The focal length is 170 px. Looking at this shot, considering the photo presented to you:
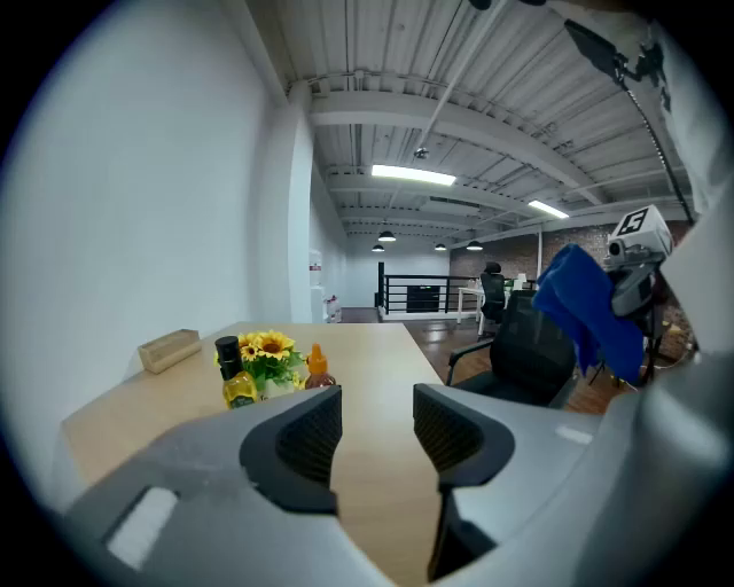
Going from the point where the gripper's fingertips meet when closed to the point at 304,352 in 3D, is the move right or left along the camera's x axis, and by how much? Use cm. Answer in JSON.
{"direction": "left", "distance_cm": 24.7}

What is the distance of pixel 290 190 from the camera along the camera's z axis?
111.8 cm

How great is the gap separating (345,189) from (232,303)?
3084 millimetres

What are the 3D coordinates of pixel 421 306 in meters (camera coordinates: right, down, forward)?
(1.238, 0.271, 4.106)

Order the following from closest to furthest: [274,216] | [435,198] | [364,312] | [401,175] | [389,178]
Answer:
[274,216] < [401,175] < [389,178] < [435,198] < [364,312]

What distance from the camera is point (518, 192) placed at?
2.757 m

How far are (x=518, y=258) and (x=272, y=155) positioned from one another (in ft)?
19.196

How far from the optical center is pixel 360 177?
300.6 cm

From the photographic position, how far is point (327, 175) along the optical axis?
9.252 feet

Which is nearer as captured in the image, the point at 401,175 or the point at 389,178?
the point at 401,175

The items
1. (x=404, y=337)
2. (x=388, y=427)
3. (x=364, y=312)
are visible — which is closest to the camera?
(x=388, y=427)

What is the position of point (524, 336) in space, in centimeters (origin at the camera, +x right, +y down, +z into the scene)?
(83.4, 22.2, 74.2)

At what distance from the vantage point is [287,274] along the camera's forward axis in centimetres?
117.9

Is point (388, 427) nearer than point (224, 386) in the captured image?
No

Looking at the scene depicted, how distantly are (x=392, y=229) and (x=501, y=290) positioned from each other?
3.475m

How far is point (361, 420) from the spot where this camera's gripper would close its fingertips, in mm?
279

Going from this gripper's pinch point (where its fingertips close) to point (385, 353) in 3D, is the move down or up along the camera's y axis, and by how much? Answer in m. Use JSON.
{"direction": "down", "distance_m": 0.156}

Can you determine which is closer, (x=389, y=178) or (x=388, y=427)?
(x=388, y=427)

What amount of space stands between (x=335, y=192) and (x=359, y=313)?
303.0 cm

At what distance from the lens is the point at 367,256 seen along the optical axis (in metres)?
4.974

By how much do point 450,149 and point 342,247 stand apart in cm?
340.6

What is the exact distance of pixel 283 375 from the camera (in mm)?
315

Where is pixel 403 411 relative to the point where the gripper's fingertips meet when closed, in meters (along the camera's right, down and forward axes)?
(0.062, 0.196, 0.220)

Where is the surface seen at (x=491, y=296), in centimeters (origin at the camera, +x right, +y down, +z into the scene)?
(182.8, 1.2, 231.3)

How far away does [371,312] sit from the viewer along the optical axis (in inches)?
175.24

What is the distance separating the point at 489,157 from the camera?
6.485 ft

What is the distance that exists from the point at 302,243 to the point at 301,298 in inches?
19.34
